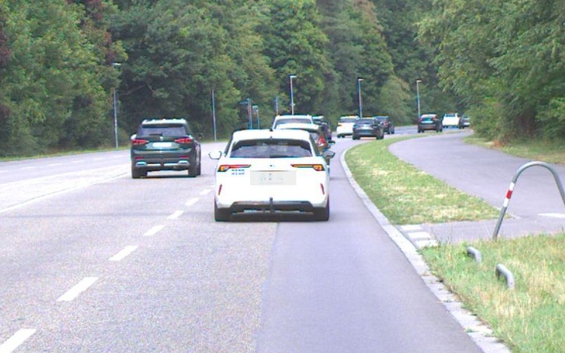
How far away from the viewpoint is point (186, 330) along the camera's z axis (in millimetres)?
18627

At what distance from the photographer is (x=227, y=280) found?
947 inches

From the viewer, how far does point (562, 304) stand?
63.9ft

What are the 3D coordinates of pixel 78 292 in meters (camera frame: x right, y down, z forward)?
(-1.90, 1.07, 22.74)

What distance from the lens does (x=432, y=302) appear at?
69.7ft

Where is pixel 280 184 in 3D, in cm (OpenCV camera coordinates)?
(-3, 11, 3626)

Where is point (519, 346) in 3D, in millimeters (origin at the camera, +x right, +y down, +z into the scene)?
(1632, 1161, 16866)

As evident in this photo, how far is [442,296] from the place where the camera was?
21.9 m

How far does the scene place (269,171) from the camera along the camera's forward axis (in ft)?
119

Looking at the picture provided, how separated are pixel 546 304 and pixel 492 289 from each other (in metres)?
1.42

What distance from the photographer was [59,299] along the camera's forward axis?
21.6 metres

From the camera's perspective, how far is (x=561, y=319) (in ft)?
60.1

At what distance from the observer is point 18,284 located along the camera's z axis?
78.0ft
